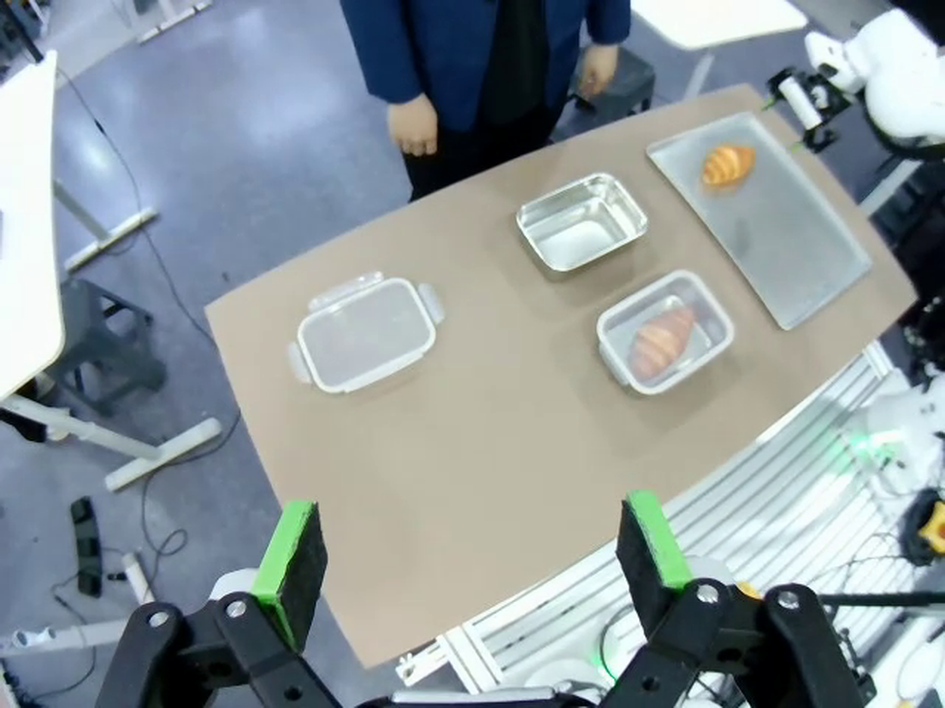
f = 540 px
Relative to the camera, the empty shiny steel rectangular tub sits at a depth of 837 millimeters.
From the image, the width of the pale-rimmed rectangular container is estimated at 141 millimeters.
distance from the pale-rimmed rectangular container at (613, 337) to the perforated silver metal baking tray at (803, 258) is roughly 423 millimeters
